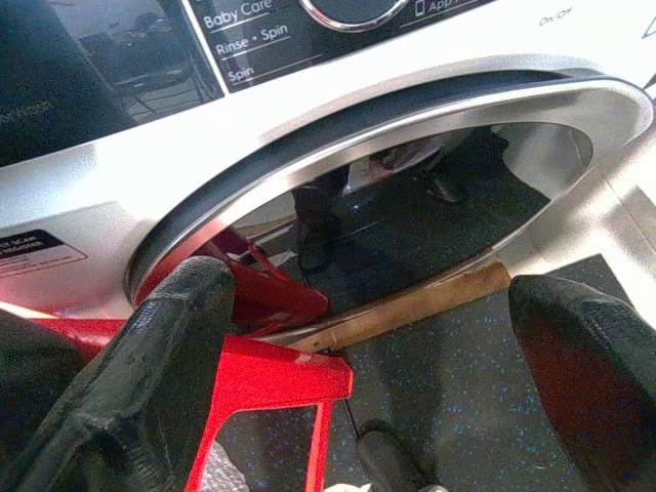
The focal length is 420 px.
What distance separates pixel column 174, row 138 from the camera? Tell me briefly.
Pixel column 174, row 138 appears at a camera distance of 0.183 meters.
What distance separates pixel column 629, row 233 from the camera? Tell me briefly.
Pixel column 629, row 233 appears at a camera distance of 0.600 meters.
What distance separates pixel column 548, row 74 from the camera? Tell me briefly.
Pixel column 548, row 74 appears at a camera distance of 0.234 meters.
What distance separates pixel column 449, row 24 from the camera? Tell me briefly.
Pixel column 449, row 24 appears at a camera distance of 0.178 meters.
